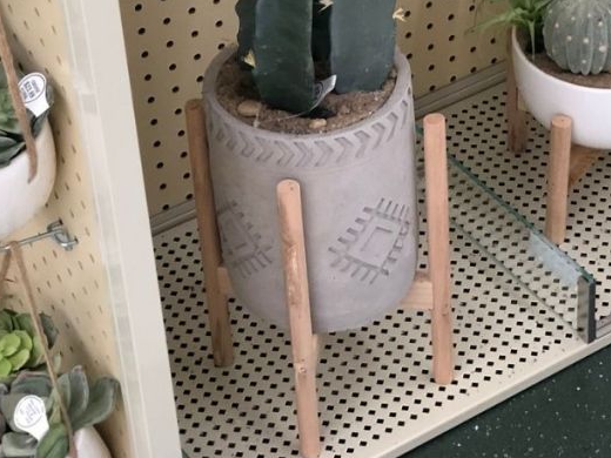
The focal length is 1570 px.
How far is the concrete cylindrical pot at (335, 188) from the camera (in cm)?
133.5
